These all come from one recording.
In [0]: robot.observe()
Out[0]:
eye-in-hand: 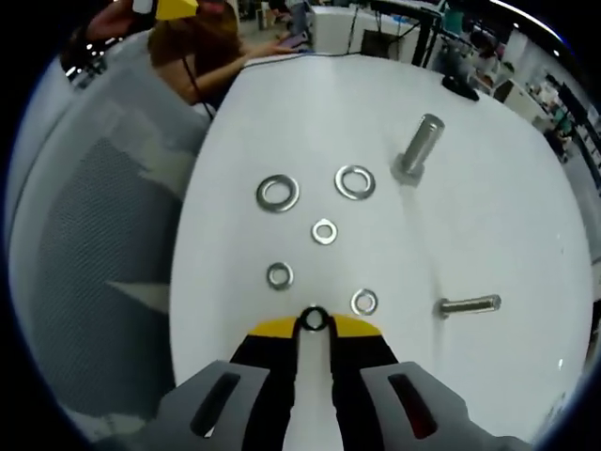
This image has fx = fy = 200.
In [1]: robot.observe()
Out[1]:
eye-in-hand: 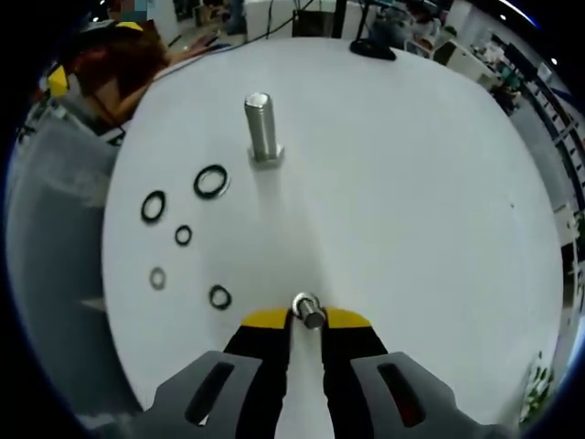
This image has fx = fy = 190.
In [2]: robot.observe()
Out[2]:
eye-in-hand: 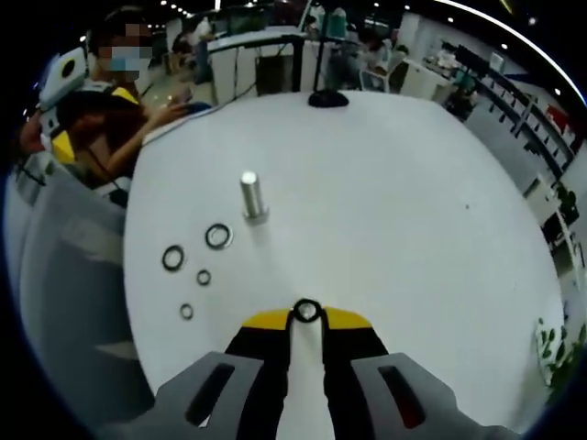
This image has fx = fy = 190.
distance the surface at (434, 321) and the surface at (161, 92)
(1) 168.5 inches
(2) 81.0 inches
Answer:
(1) 168.5 inches
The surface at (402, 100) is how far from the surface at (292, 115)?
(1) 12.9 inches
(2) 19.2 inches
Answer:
(2) 19.2 inches
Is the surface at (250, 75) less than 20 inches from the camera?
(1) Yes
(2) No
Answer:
(2) No
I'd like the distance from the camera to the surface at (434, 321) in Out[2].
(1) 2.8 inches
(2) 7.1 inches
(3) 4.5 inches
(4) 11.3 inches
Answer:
(2) 7.1 inches
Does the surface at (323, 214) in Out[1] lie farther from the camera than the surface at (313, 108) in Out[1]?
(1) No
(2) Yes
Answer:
(1) No
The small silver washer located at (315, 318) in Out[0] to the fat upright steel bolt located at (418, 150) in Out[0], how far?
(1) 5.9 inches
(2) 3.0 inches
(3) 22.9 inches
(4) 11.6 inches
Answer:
(1) 5.9 inches
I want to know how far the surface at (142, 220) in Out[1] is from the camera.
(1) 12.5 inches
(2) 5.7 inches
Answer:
(2) 5.7 inches
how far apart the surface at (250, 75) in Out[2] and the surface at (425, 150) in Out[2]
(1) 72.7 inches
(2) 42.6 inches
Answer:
(1) 72.7 inches
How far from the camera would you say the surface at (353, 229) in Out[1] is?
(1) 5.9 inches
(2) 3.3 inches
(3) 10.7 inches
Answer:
(1) 5.9 inches
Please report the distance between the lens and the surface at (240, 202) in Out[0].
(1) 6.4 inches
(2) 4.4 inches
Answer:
(1) 6.4 inches
